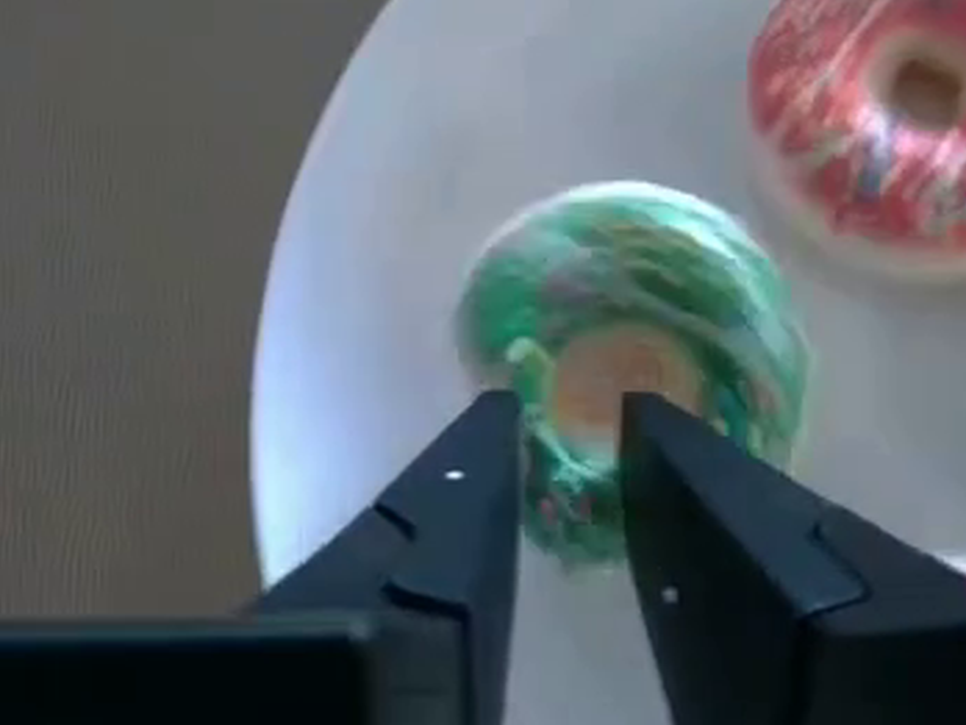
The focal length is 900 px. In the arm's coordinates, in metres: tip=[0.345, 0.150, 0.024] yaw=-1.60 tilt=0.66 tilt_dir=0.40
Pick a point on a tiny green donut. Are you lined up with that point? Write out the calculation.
Tiny green donut: at (634, 337)
Spot straight below the gripper: (592, 425)
Offset right in the picture: about 0.007 m
Offset up in the picture: about 0.011 m
Picture right, in the arm's axes = (cos(yaw), sin(yaw)) = (cos(-1.60), sin(-1.60)) = (-0.029, -1.000)
Picture up, in the arm's axes = (-sin(yaw), cos(yaw)) = (1.000, -0.029)
Move = offset right * picture right + offset up * picture up = 0.007 * (-0.029, -1.000) + 0.011 * (1.000, -0.029) = (0.011, -0.007) m
Goal = tip + move = (0.345, 0.150) + (0.011, -0.007) = (0.356, 0.143) m
Length of the move = sqrt(0.011^2 + (-0.007)^2) = 0.013 m
Lined up (within 0.02 m)? 0.013 < 0.02, so yes
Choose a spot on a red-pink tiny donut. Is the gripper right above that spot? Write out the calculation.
Red-pink tiny donut: at (936, 48)
Spot straight below the gripper: (592, 425)
Offset right in the picture: about 0.047 m
Offset up in the picture: about 0.048 m
Picture right, in the arm's axes = (cos(yaw), sin(yaw)) = (cos(-1.60), sin(-1.60)) = (-0.029, -1.000)
Picture up, in the arm's axes = (-sin(yaw), cos(yaw)) = (1.000, -0.029)
Move = offset right * picture right + offset up * picture up = 0.047 * (-0.029, -1.000) + 0.048 * (1.000, -0.029) = (0.047, -0.048) m
Goal = tip + move = (0.345, 0.150) + (0.047, -0.048) = (0.392, 0.102) m
Length of the move = sqrt(0.047^2 + (-0.048)^2) = 0.067 m
Lined up (within 0.02 m)? 0.067 >= 0.02, so no
